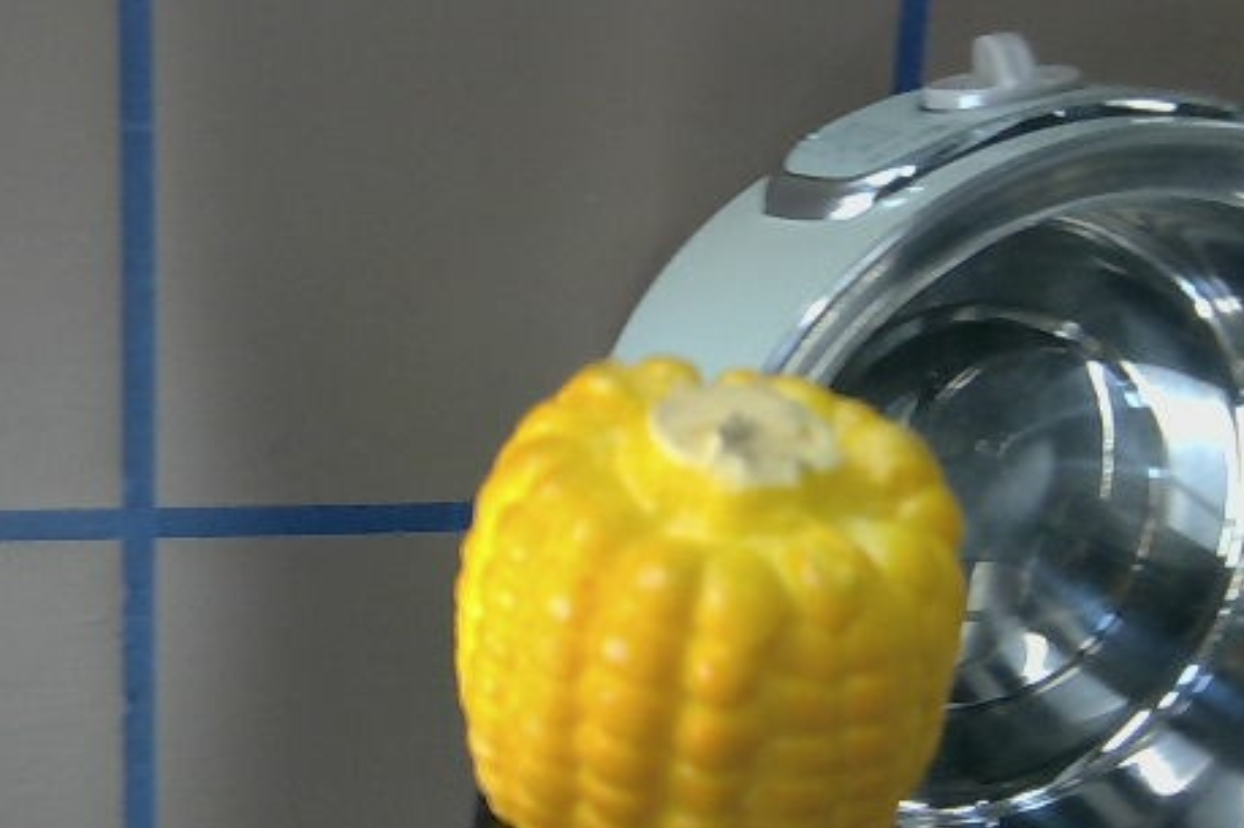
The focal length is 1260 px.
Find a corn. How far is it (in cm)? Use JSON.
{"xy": [710, 598], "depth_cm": 10.7}
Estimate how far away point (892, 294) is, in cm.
27.6
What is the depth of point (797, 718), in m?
0.108
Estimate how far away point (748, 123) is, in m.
0.398
